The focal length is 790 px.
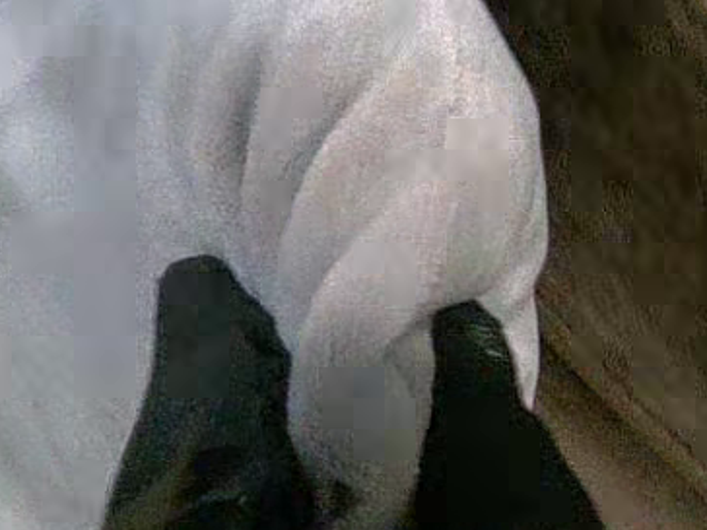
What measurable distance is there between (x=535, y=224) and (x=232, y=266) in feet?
0.096

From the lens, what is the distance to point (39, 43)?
0.394 feet

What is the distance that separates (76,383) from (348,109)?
0.079 meters

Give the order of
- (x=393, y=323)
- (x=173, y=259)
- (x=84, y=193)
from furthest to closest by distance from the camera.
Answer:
(x=84, y=193) → (x=173, y=259) → (x=393, y=323)

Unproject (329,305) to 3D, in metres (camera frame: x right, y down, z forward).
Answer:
(-0.002, 0.003, 0.064)

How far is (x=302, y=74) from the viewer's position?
2.72 inches

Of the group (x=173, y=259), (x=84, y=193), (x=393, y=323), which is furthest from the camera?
(x=84, y=193)

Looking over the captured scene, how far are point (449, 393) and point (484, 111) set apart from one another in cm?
2.5

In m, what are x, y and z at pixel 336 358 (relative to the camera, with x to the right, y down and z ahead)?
(-0.001, 0.007, 0.063)

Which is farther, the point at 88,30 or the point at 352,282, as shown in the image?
the point at 88,30

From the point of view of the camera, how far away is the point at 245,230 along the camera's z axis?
74mm

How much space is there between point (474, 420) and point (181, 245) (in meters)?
0.042

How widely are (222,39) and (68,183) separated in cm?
5.1

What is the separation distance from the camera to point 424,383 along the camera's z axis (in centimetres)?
6.4

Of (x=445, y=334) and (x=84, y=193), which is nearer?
(x=445, y=334)

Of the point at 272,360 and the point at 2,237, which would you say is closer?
the point at 272,360

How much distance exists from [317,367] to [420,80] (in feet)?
0.088

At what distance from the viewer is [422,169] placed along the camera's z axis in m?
0.067

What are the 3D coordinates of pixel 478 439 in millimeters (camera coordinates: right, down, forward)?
(9, 13, 62)

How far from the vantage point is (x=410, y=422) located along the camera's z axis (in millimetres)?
63

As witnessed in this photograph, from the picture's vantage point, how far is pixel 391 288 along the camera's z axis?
0.209 ft

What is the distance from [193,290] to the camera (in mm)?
77

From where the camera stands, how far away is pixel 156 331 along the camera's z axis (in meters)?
0.076
